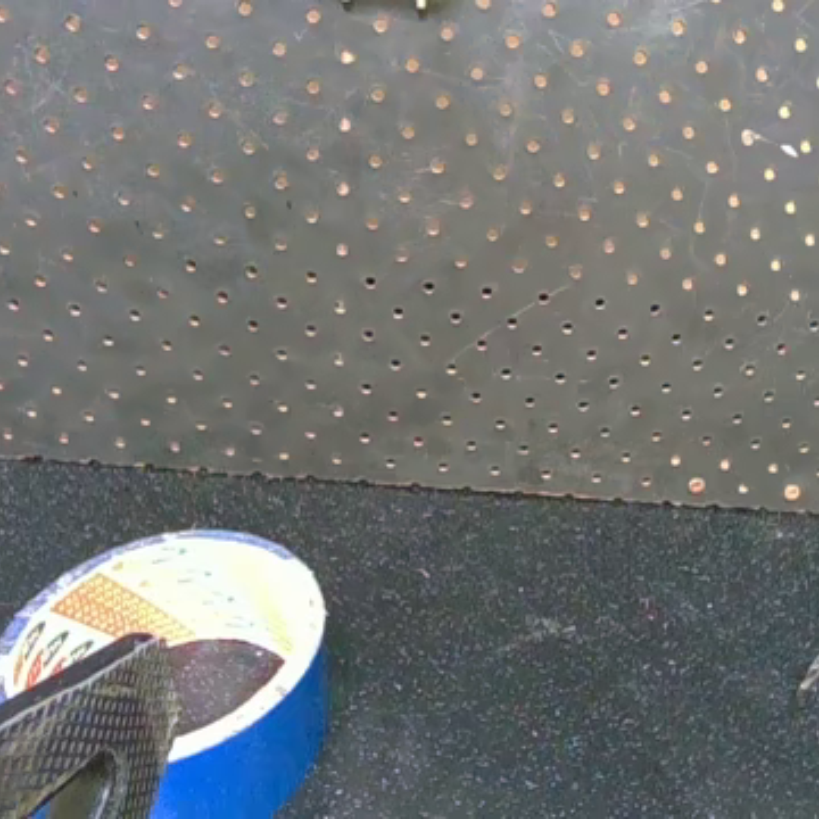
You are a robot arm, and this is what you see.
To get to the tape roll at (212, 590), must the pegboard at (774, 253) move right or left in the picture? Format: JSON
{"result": "left"}
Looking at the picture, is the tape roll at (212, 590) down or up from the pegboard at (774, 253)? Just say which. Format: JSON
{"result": "down"}
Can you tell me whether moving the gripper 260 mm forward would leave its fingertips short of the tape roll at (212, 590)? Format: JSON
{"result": false}
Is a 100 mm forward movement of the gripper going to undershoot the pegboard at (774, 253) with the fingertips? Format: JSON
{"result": true}
